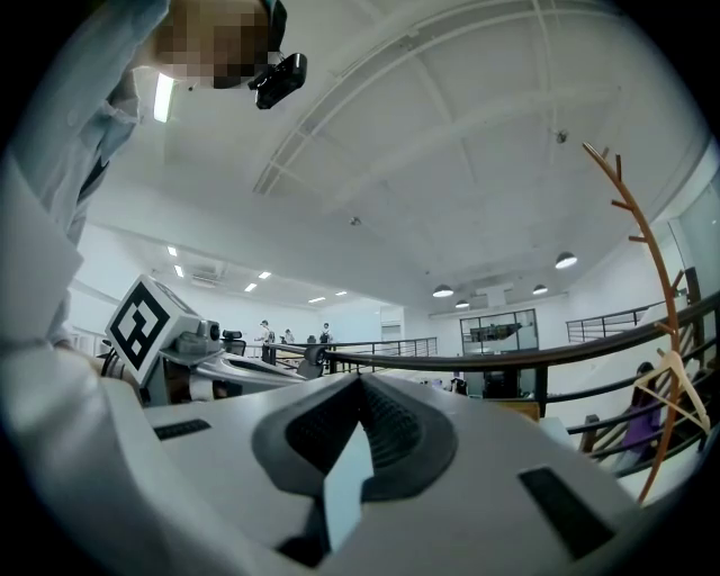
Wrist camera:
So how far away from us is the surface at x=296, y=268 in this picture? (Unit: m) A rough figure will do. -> 2.9 metres.
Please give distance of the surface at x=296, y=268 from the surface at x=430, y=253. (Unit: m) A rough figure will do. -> 3.8 metres.
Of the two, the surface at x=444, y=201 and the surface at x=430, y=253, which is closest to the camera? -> The surface at x=444, y=201.
